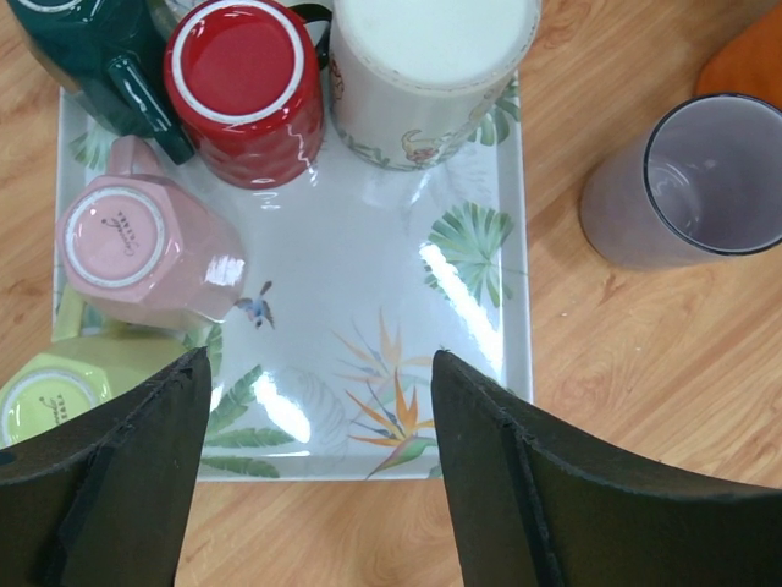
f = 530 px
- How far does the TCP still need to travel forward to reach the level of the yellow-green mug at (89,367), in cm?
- about 4.7cm
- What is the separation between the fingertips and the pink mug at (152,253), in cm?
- about 12.8cm
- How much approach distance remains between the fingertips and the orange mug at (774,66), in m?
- about 0.209m
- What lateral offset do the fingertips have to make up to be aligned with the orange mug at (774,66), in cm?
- 25.6cm to the right
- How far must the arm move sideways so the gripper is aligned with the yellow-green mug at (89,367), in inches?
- 4.2in to the left
